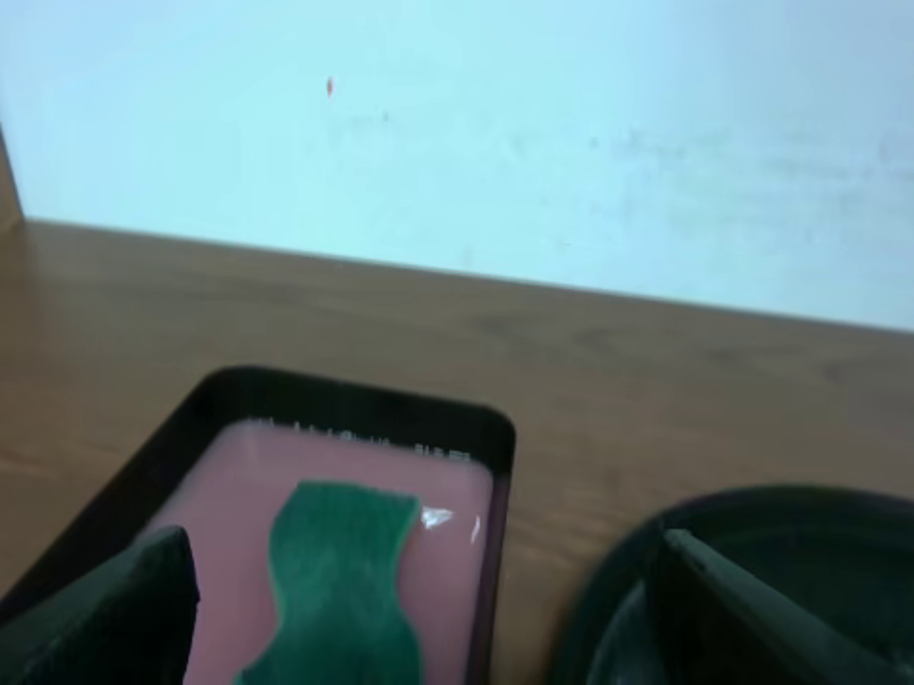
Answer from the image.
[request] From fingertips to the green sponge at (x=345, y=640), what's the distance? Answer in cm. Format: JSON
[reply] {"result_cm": 17.2}
